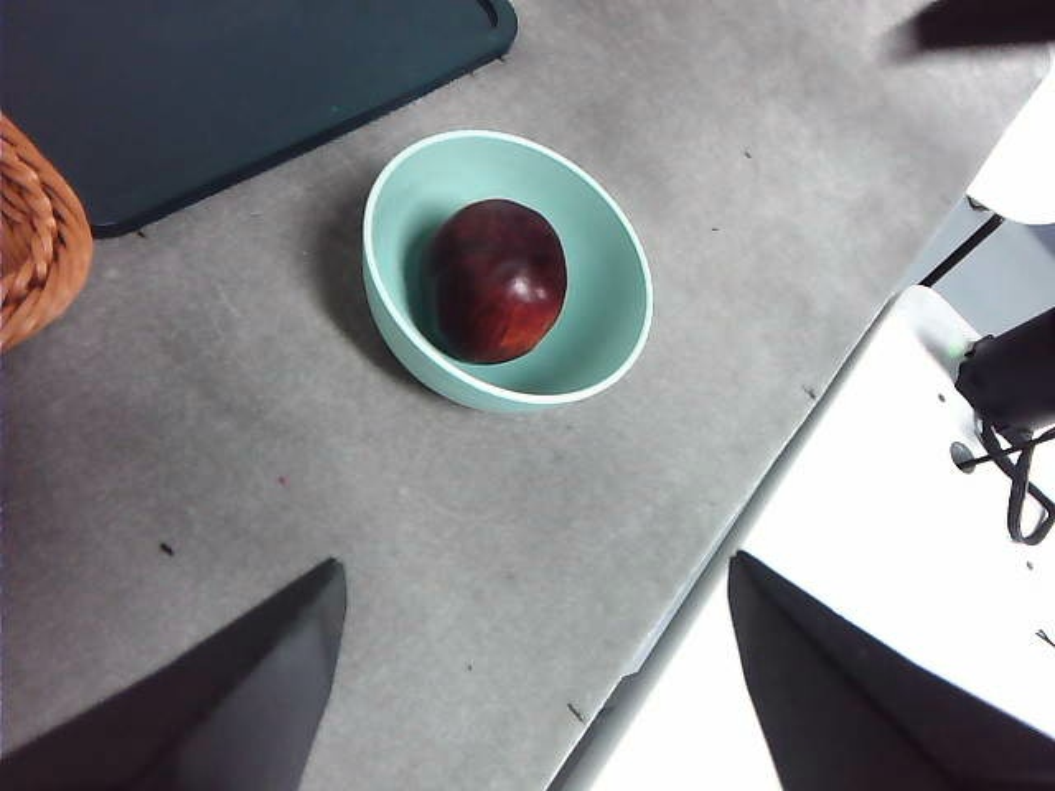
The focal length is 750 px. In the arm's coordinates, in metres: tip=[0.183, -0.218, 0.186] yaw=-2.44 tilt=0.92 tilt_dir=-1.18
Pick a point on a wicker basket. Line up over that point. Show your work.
Wicker basket: at (45, 243)
Spot straight below the gripper: (364, 699)
Offset right in the picture ≈ -0.114 m
Offset up in the picture ≈ 0.105 m
Picture right, in the arm's axes = (cos(yaw), sin(yaw)) = (cos(-2.44), sin(-2.44)) = (-0.764, -0.645)
Picture up, in the arm's axes = (-sin(yaw), cos(yaw)) = (0.645, -0.764)
Move = offset right × picture right + offset up × picture up = -0.114 × (-0.764, -0.645) + 0.105 × (0.645, -0.764) = (0.155, -0.007) m
New position = tip + move = (0.183, -0.218) + (0.155, -0.007) = (0.338, -0.225) m
Distance to move = √(0.155² + (-0.007)²) = 0.155 m
Lined up to begin with (within 0.02 m)? 0.155 ≥ 0.02, so no
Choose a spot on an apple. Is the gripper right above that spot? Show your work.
Apple: at (497, 272)
Spot straight below the gripper: (364, 699)
Offset right in the picture ≈ 0.021 m
Offset up in the picture ≈ 0.142 m
Picture right, in the arm's axes = (cos(yaw), sin(yaw)) = (cos(-2.44), sin(-2.44)) = (-0.764, -0.645)
Picture up, in the arm's axes = (-sin(yaw), cos(yaw)) = (0.645, -0.764)
Move = offset right × picture right + offset up × picture up = 0.021 × (-0.764, -0.645) + 0.142 × (0.645, -0.764) = (0.076, -0.122) m
New position = tip + move = (0.183, -0.218) + (0.076, -0.122) = (0.259, -0.340) m
Distance to move = √(0.076² + (-0.122)²) = 0.144 m
Lined up (within 0.02 m)? 0.144 ≥ 0.02, so no
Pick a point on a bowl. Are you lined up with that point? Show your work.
Bowl: at (449, 172)
Spot straight below the gripper: (364, 699)
Offset right in the picture ≈ 0.004 m
Offset up in the picture ≈ 0.202 m
Picture right, in the arm's axes = (cos(yaw), sin(yaw)) = (cos(-2.44), sin(-2.44)) = (-0.764, -0.645)
Picture up, in the arm's axes = (-sin(yaw), cos(yaw)) = (0.645, -0.764)
Move = offset right × picture right + offset up × picture up = 0.004 × (-0.764, -0.645) + 0.202 × (0.645, -0.764) = (0.127, -0.157) m
New position = tip + move = (0.183, -0.218) + (0.127, -0.157) = (0.310, -0.375) m
Distance to move = √(0.127² + (-0.157)²) = 0.202 m
Lined up (within 0.02 m)? 0.202 ≥ 0.02, so no
